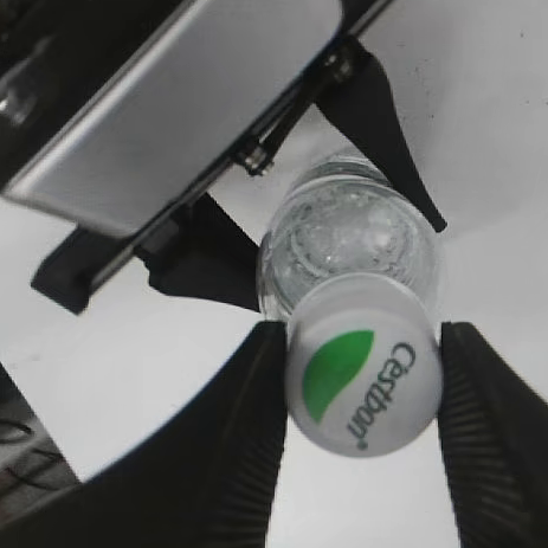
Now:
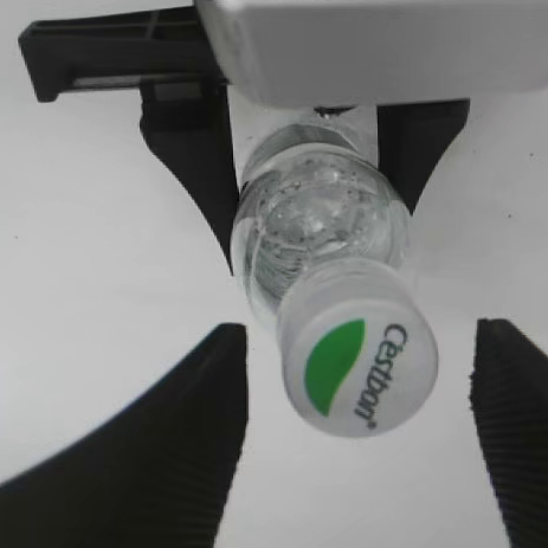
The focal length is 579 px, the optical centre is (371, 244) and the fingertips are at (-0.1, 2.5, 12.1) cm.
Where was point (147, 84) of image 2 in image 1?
[138, 247]
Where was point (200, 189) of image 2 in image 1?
[225, 289]
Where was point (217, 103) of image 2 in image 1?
[192, 224]
